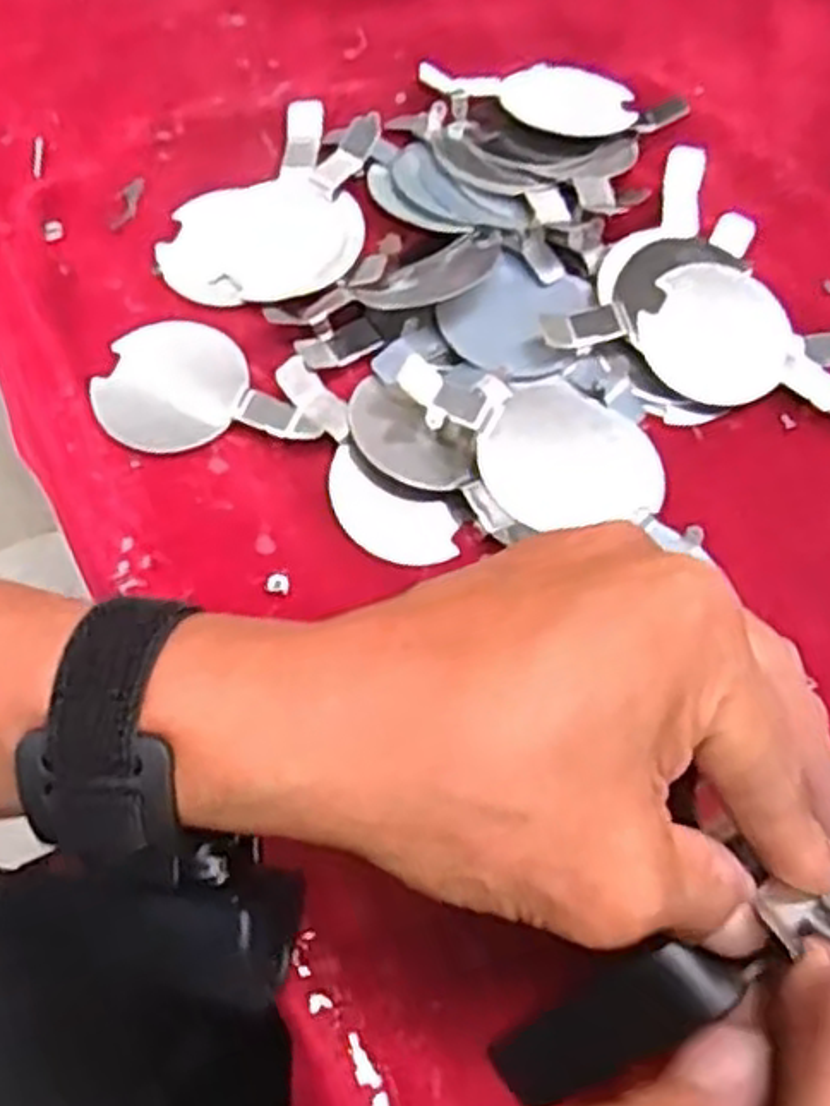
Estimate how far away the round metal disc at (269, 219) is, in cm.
39.6
